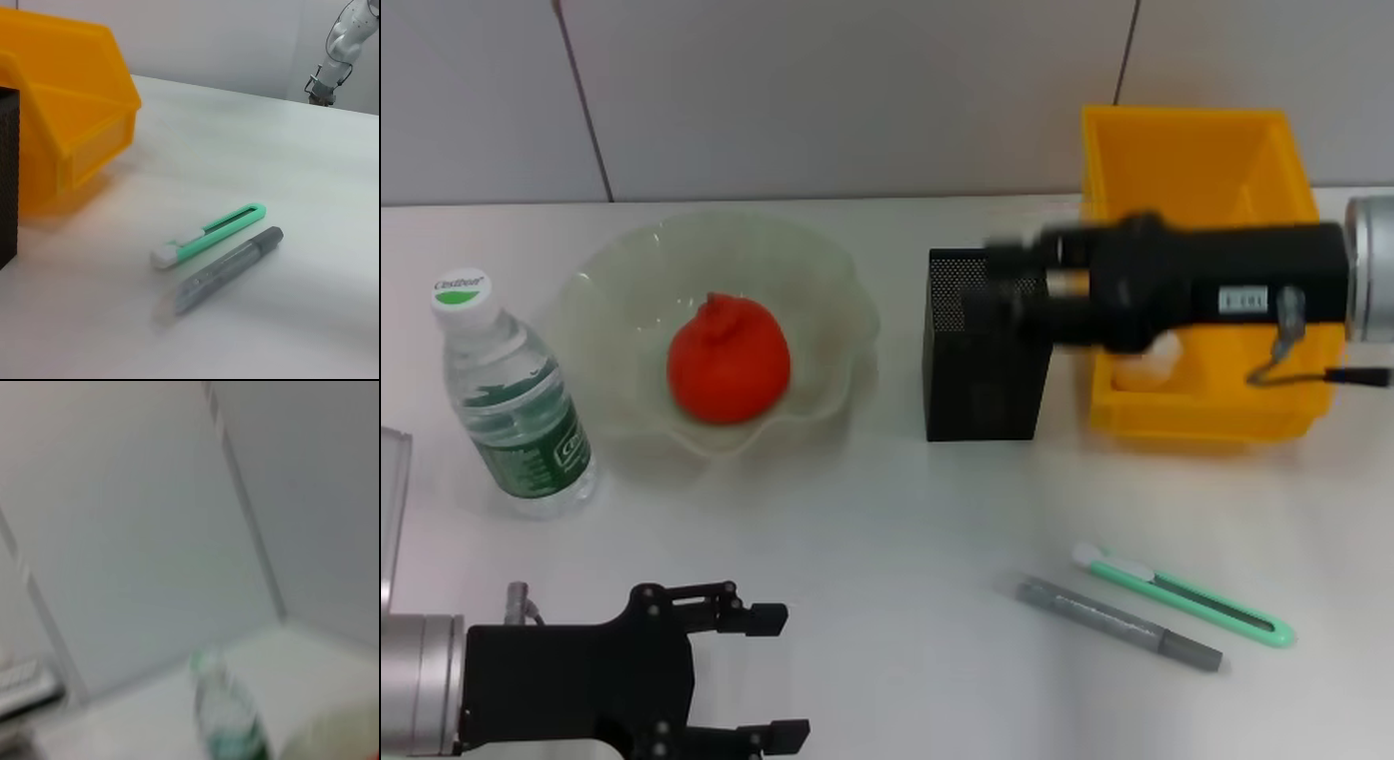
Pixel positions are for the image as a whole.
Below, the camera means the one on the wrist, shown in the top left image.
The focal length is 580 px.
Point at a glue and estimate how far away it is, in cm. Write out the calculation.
Location: (230, 268)
Endpoints: (217, 260), (232, 280)
Apparent span = √((232 − 217)² + (280 − 260)²) = 25 px
Actual span ≈ 1.6 cm
Depth = focal length × actual span ÷ apparent span = 580 × 1.6 ÷ 25 = 37.1 cm
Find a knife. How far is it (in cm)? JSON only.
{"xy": [210, 234], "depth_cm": 40.2}
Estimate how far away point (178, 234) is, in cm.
42.1
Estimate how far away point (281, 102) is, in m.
0.77
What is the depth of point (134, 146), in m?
0.57
